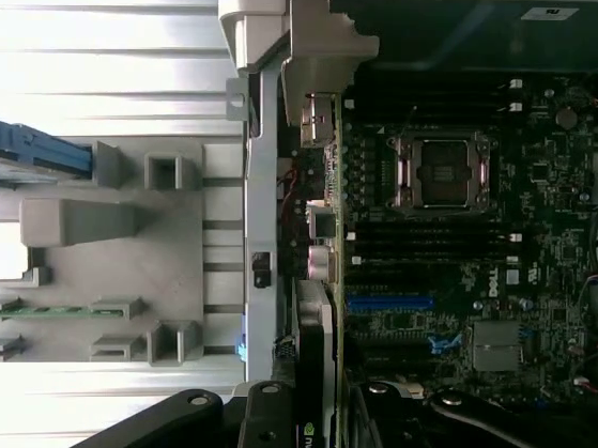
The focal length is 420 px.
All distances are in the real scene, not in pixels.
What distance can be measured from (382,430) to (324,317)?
5.3 cm

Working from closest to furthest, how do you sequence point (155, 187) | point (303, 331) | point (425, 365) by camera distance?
point (303, 331), point (155, 187), point (425, 365)

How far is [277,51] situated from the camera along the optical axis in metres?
0.24

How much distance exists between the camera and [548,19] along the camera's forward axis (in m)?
0.28

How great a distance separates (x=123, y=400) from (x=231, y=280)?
0.15m

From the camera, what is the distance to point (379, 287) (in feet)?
1.25

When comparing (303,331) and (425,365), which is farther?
(425,365)

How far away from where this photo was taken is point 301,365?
13.3 cm

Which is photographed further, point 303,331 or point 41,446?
point 41,446

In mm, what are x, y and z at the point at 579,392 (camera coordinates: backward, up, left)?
(-390, -159, -264)

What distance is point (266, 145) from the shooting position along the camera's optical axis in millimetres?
242

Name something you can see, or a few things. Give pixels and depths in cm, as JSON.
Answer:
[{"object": "gpu", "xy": [319, 323], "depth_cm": 13.7}]

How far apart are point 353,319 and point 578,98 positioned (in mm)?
289

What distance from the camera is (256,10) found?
22.5cm

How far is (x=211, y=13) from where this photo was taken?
39.1 cm

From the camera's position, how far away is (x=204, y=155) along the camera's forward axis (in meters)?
0.39

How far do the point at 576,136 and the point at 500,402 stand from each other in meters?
0.26

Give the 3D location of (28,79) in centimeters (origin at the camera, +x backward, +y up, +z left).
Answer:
(-38.9, 13.4, 25.2)
